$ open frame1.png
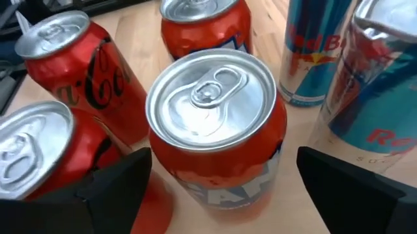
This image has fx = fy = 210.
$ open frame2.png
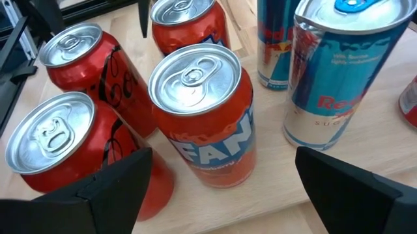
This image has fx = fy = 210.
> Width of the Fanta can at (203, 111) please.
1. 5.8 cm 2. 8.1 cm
1.
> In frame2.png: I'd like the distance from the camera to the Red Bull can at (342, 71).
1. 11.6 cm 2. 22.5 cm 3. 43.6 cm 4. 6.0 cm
1.
